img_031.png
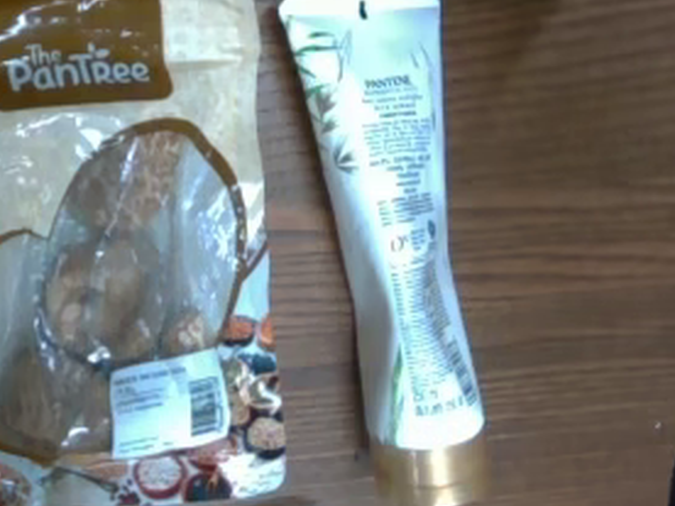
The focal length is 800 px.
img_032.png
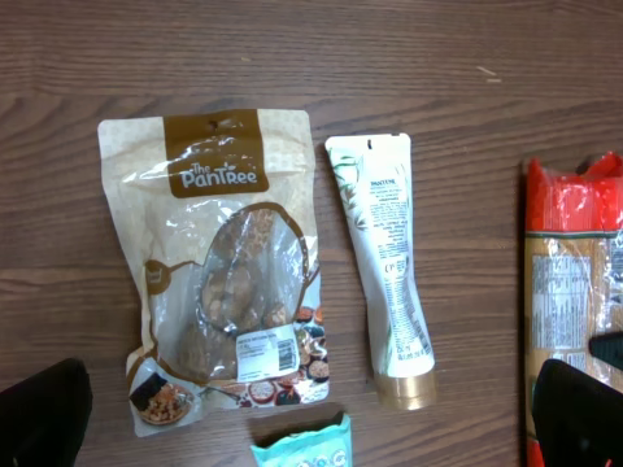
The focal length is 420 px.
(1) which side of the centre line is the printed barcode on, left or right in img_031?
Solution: left
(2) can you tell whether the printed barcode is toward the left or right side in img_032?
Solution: right
